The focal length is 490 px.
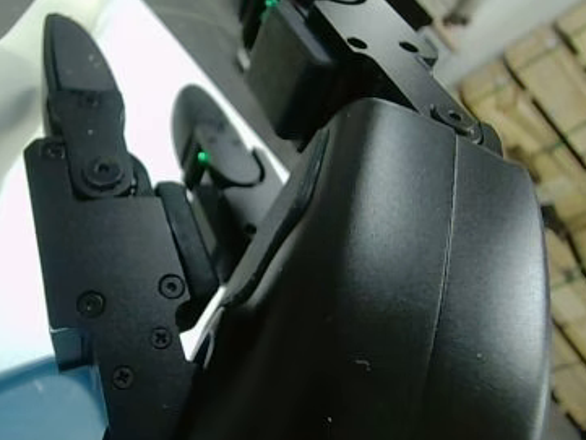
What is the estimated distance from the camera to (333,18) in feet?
0.327

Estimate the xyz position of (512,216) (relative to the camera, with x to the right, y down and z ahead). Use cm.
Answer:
(3.0, 0.0, 7.5)

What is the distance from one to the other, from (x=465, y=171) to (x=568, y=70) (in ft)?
10.393

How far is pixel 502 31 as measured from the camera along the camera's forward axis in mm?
3067

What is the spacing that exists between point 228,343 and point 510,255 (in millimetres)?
39

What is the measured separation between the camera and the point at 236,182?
0.112 m

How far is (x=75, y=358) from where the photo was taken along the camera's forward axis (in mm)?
69

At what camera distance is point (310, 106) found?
102mm

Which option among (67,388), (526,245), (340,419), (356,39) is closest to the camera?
(340,419)

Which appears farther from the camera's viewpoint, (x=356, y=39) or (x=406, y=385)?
(x=356, y=39)

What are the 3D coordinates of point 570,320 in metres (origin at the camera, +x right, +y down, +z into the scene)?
(1.487, 0.548, 2.978)

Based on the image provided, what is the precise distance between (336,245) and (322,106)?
49mm

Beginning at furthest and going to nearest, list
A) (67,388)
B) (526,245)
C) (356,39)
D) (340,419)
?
(67,388) > (356,39) > (526,245) > (340,419)

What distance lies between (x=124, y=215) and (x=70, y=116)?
0.078 ft

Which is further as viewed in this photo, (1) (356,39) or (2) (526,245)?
(1) (356,39)

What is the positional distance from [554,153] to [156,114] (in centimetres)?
288.2

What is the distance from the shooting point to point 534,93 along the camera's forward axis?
9.459 ft

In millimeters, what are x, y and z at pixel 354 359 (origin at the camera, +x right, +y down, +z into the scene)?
(7, 15, 56)

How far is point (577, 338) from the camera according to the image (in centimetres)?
297.8

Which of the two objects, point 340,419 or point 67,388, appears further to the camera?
point 67,388

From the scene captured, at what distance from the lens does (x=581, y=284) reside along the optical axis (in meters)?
2.928

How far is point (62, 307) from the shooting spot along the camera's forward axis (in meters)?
0.067

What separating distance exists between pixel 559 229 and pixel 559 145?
1.483ft
